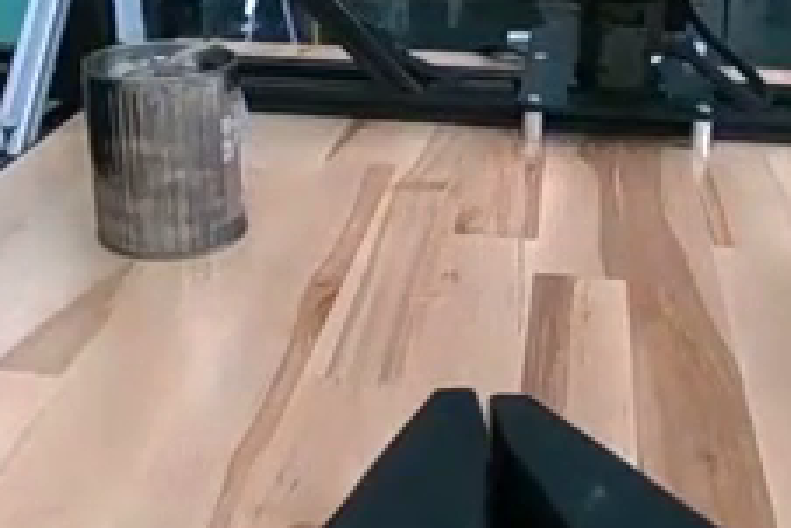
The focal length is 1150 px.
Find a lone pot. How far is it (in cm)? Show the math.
Position in the image: (166, 145)
Endpoints: (162, 40), (175, 256)
Size in pixels = √((175 - 162)² + (256 - 40)²) = 216 px
True size ≈ 10.7 cm
Distance = focal length · true size / size in pixels = 1150 · 10.7 / 216 = 57.0 cm
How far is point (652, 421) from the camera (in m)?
0.432
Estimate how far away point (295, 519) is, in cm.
37.5
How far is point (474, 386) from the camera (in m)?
0.455
